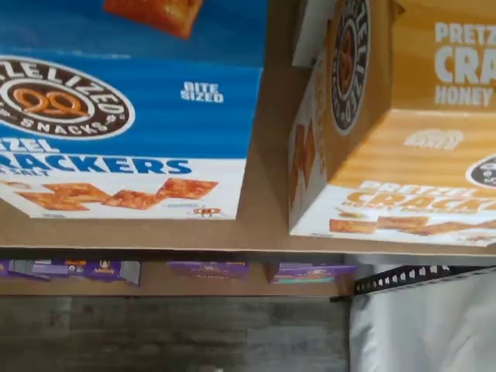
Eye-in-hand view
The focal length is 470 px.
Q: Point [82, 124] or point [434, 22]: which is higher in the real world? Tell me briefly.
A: Of point [82, 124] and point [434, 22], point [434, 22] is higher.
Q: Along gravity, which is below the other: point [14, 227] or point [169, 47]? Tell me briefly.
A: Of point [14, 227] and point [169, 47], point [14, 227] is lower.
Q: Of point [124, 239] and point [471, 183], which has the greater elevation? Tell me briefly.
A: Of point [124, 239] and point [471, 183], point [471, 183] is higher.
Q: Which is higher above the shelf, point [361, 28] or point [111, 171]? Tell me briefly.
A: The one that's higher is point [361, 28].
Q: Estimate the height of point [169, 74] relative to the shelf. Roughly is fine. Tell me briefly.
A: Relative to the shelf, the height of point [169, 74] is 8 inches.
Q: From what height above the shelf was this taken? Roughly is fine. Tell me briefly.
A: The lens's height over the shelf is 13 inches.
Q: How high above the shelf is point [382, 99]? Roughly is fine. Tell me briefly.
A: Relative to the shelf, the height of point [382, 99] is 8 inches.
